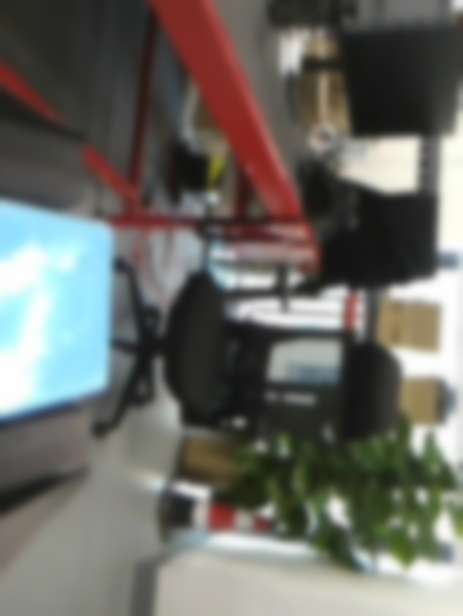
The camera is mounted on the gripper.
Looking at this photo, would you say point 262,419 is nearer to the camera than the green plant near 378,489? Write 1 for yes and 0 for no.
1
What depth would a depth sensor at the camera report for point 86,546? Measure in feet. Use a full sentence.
The camera sees point 86,546 at a depth of 7.9ft.
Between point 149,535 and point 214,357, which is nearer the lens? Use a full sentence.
Between point 149,535 and point 214,357, the nearer to the camera turns out to be point 214,357.
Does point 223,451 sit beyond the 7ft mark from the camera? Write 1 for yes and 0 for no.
1
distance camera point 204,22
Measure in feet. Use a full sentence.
In camera coordinates, point 204,22 has a depth of 4.1ft.
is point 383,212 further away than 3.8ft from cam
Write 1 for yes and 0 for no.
1
